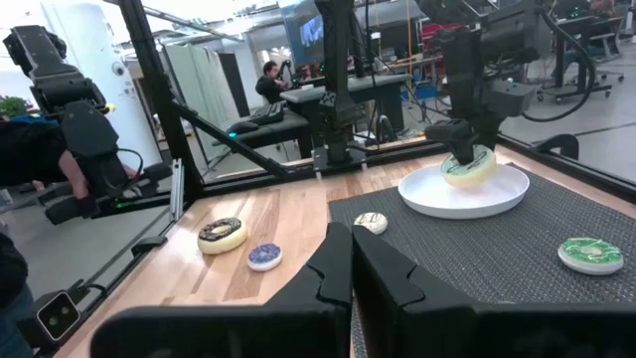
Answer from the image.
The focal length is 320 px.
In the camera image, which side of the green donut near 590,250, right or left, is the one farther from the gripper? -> Right
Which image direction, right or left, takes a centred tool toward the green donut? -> Right
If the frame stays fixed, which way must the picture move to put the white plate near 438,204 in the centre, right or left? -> Left
